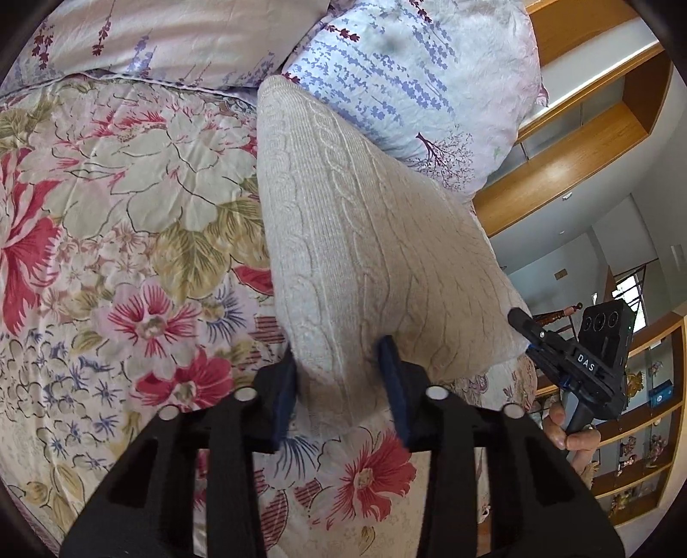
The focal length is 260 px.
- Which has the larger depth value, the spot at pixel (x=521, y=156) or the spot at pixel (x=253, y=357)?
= spot at pixel (x=521, y=156)
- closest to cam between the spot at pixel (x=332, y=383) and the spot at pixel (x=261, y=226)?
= spot at pixel (x=332, y=383)
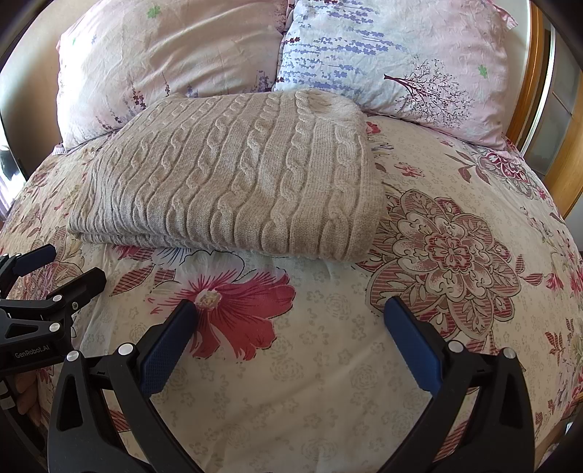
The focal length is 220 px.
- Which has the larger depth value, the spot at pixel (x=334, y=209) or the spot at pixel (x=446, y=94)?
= spot at pixel (x=446, y=94)
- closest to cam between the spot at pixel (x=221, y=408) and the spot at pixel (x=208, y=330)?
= spot at pixel (x=221, y=408)
